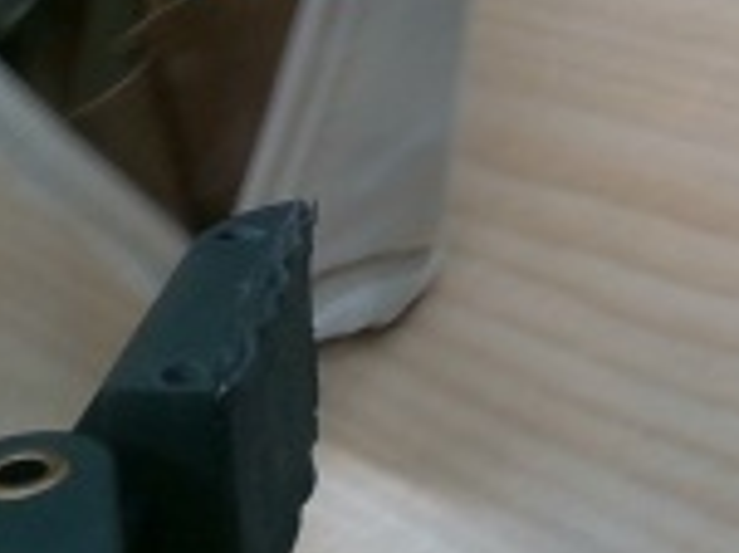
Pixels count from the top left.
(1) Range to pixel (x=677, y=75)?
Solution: ~19.2 cm
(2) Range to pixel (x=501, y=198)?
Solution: ~18.0 cm
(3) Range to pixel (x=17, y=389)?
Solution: ~17.4 cm
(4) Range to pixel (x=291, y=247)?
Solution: ~9.2 cm
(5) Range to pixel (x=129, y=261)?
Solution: ~13.3 cm
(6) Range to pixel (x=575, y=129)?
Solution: ~18.8 cm
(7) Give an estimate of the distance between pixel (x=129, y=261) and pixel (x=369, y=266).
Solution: ~3.6 cm
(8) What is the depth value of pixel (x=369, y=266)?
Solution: ~15.4 cm
